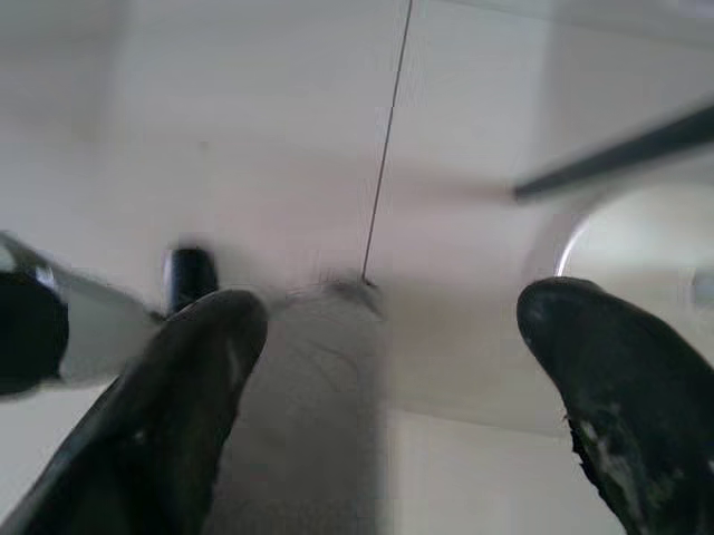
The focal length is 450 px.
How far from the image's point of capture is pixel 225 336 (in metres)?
0.081

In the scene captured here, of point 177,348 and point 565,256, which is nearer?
point 177,348

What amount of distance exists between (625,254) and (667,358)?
1.923 feet

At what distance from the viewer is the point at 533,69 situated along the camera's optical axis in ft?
2.077

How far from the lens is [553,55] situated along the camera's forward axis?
2.086 feet

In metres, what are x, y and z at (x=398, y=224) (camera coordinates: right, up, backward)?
(0.058, 0.050, -0.630)

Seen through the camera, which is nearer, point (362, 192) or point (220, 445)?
point (220, 445)

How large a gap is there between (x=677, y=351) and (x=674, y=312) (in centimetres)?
61.0

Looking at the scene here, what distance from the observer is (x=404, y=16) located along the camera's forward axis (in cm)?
63.1

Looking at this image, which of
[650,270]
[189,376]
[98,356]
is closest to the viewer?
[189,376]

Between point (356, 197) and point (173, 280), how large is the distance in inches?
10.82

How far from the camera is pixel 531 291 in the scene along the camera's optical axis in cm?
9.8

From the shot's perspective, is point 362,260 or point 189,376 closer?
point 189,376

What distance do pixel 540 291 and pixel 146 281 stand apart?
619 millimetres

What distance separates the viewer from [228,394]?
0.080 m

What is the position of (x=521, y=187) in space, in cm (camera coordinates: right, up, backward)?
(21.9, 9.7, -59.8)

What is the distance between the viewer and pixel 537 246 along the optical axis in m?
0.621

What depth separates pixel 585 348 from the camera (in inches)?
3.10

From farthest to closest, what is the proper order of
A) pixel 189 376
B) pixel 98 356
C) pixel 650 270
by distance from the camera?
1. pixel 650 270
2. pixel 98 356
3. pixel 189 376

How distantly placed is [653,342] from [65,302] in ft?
1.297

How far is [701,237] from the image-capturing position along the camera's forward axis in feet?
1.874

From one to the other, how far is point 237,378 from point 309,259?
21.47 inches

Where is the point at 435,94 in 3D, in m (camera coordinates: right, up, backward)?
(0.110, 0.233, -0.629)
